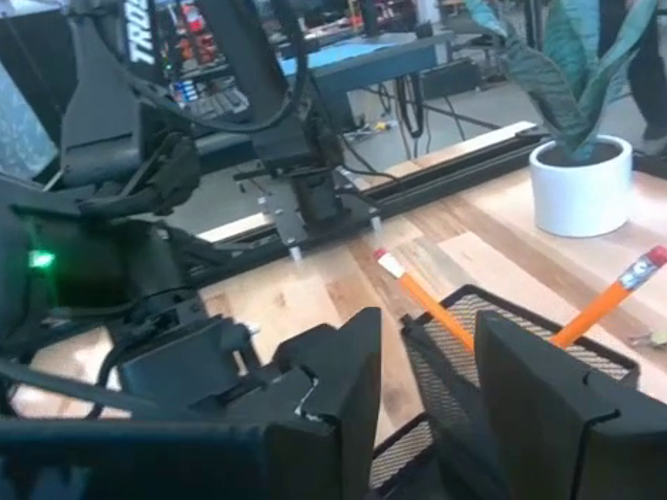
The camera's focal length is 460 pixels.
(1) With focus locked on the potted plant at pixel (569, 80), does the orange pencil at pixel (647, 264) sit behind the focus or in front of the focus?
A. in front of the focus
B. behind the focus
Solution: A. in front of the focus
(2) After giving the photo a quarter turn to the right, is the gripper above or below the potted plant at pixel (569, 80)?
A. below
B. above
Solution: B. above
(3) Is the potted plant at pixel (569, 80) more or less of a hazard to an arm working on the right side of the view than to one on the left?
A. more
B. less
Solution: A. more
(4) Would the potted plant at pixel (569, 80) need a longer hook than the orange pencil at pixel (647, 264) to pull it in to the camera?
A. yes
B. no
Solution: A. yes
